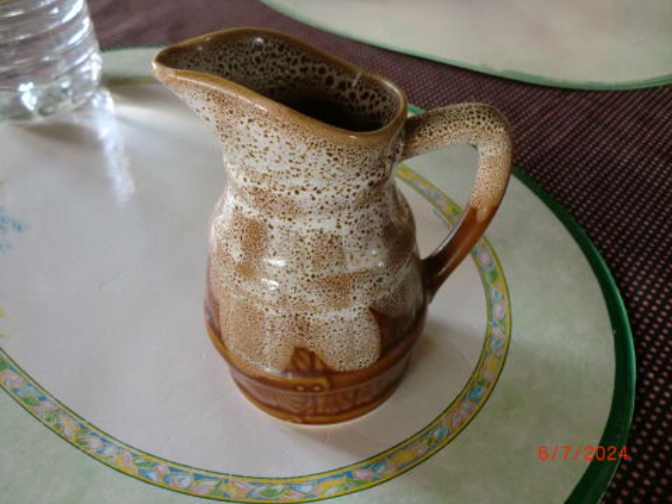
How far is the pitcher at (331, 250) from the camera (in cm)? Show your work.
Opposite edges: (297, 39), (299, 424)
Actual size ≈ 13.0 cm
Apparent size = √((299 - 297)² + (424 - 39)²) = 385 px
Focal length ≈ 680 px
Distance = focal length · actual size / apparent size = 680 · 13.0 / 385 = 23.0 cm
